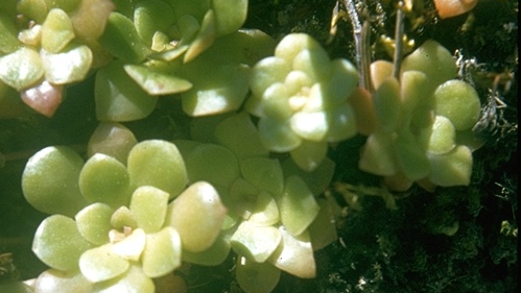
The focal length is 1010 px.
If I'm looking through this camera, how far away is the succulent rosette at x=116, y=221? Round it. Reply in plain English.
Roughly 28 centimeters from the viewpoint.
